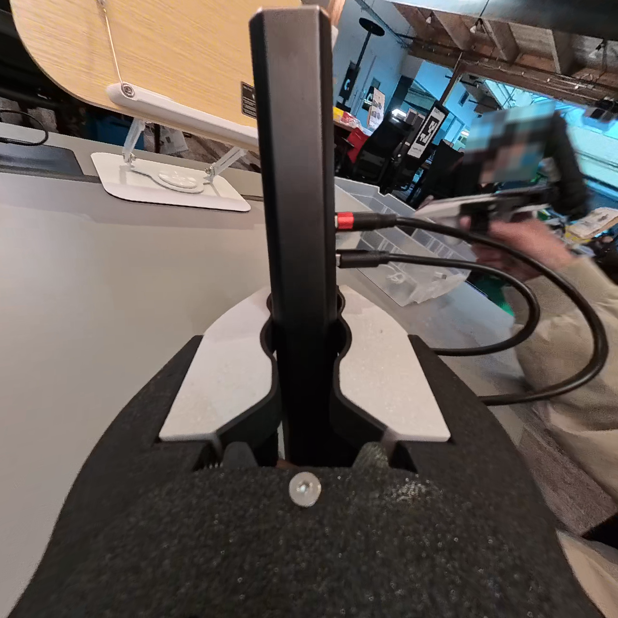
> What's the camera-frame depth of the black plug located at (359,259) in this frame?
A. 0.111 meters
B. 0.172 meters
A
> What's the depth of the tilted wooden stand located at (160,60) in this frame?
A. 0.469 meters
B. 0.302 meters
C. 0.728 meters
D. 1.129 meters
B
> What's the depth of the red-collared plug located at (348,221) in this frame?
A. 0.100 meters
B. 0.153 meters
A
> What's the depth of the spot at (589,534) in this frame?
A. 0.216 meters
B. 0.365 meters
B
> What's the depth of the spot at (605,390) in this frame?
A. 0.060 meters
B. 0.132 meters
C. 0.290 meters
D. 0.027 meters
C
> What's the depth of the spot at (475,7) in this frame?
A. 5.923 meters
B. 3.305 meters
B
